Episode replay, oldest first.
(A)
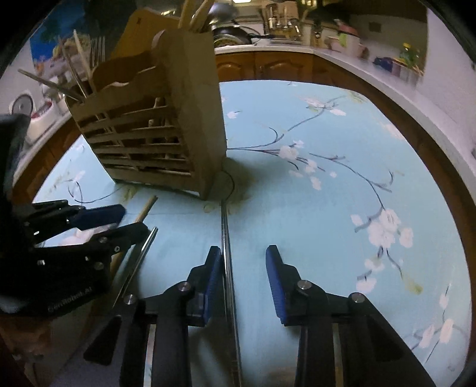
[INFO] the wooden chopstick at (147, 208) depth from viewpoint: 15.3 cm.
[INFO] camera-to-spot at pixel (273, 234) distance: 12.7 cm.
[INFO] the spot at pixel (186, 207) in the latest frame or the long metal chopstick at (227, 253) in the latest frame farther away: The spot at pixel (186, 207) in the latest frame.
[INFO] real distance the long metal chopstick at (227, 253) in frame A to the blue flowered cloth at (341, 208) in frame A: 9.7 cm.
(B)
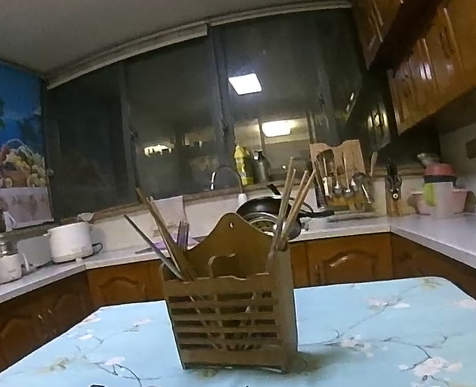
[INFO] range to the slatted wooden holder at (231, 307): 36.6 cm.
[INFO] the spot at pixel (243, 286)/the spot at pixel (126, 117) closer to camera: The spot at pixel (243, 286).
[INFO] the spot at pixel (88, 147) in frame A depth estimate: 26.9 cm.
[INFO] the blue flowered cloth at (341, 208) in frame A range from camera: 13.3 cm.
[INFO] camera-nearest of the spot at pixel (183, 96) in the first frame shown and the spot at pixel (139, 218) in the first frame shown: The spot at pixel (183, 96) in the first frame shown.
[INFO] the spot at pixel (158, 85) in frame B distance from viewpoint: 218.1 cm.
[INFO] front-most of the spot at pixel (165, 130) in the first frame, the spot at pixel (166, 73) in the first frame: The spot at pixel (166, 73) in the first frame.
